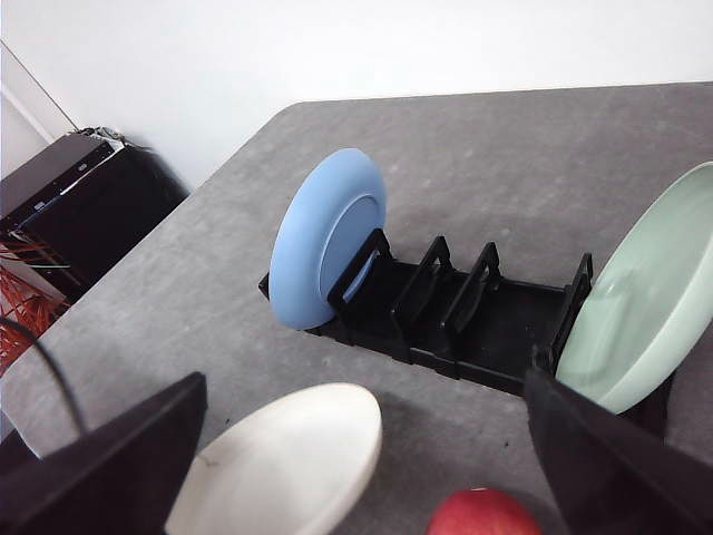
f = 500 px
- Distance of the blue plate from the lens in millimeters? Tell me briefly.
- That's 467 mm.
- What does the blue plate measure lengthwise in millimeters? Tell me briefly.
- Roughly 184 mm at its longest.
